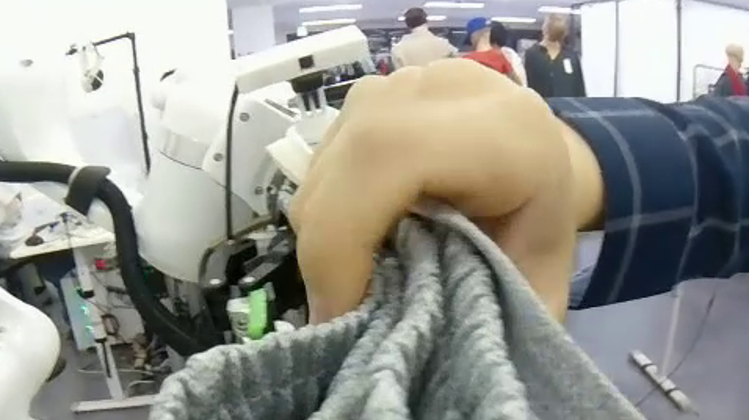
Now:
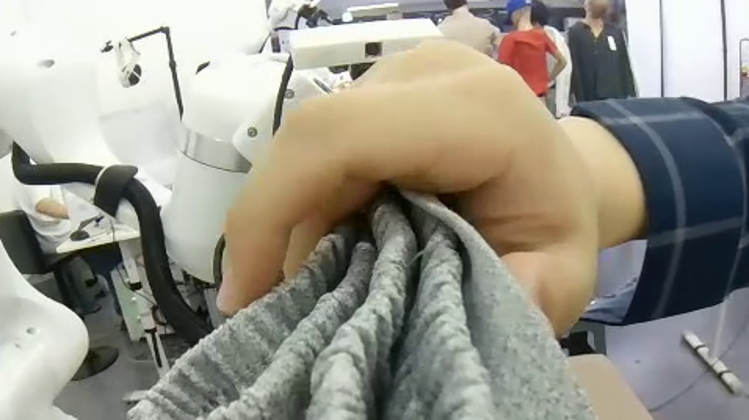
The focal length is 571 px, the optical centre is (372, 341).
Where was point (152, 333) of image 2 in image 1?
[103, 342]
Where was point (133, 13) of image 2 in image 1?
[95, 17]
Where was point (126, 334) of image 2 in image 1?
[73, 344]
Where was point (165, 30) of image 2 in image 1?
[130, 36]
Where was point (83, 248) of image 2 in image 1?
[37, 254]
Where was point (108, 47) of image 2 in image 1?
[73, 51]
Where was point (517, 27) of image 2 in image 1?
[476, 47]
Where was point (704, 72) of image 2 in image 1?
[656, 97]
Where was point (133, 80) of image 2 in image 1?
[96, 85]
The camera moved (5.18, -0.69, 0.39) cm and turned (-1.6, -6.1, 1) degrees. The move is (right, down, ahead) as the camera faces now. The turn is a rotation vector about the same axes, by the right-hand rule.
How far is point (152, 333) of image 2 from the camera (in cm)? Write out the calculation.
Same point in image 1: (103, 342)
Lens distortion: too large to triangulate
Estimated depth: about 249.0 cm
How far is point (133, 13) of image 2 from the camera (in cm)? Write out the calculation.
Same point in image 1: (95, 17)
Lens distortion: too large to triangulate
Estimated depth: about 309.0 cm
